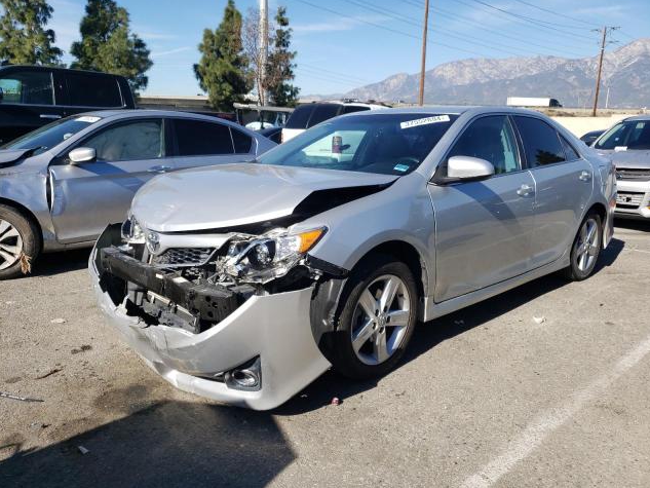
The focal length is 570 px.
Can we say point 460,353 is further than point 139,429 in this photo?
Yes

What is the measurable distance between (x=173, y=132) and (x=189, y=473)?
4.49 metres

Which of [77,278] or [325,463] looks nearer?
[325,463]

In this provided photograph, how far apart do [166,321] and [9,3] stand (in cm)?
2867

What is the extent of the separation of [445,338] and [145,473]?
92.1 inches

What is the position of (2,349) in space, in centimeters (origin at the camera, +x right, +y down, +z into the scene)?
(-217, 71, 384)

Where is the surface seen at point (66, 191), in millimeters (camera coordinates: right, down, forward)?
(-2461, -498, 5409)

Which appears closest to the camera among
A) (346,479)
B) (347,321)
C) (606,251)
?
(346,479)

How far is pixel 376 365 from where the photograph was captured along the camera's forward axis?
11.1 feet

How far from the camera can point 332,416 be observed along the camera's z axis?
305 cm

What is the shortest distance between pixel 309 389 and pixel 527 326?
2.01m

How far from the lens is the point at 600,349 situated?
401 cm

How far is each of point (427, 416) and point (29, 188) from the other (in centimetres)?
422

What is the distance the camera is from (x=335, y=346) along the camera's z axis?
9.97 feet

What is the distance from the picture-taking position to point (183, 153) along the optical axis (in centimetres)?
630

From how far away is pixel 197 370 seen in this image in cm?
287

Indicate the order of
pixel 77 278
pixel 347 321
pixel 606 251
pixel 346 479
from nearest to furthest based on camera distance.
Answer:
pixel 346 479 → pixel 347 321 → pixel 77 278 → pixel 606 251

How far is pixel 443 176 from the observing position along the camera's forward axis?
12.1 feet

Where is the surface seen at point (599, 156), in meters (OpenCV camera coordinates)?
(2.73, -0.87, 5.64)

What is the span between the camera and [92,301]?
481 cm

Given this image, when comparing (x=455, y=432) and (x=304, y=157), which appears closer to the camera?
(x=455, y=432)

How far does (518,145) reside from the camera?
455 cm

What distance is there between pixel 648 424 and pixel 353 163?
2.35 metres
